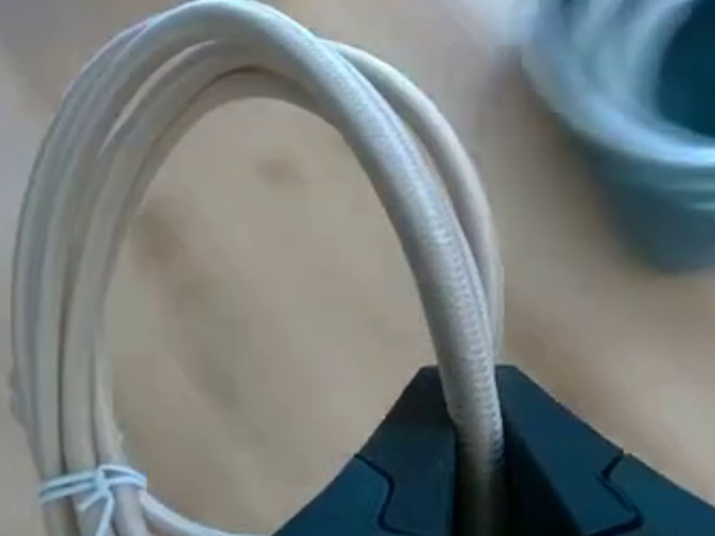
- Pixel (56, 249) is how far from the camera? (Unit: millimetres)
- 151 mm
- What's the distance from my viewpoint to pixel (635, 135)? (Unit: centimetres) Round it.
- 29 cm
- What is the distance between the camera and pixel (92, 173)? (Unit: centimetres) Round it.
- 15 cm
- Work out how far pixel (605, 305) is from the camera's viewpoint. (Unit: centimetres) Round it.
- 31 cm
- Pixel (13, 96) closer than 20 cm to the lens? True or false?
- False
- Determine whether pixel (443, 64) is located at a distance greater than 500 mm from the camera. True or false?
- False
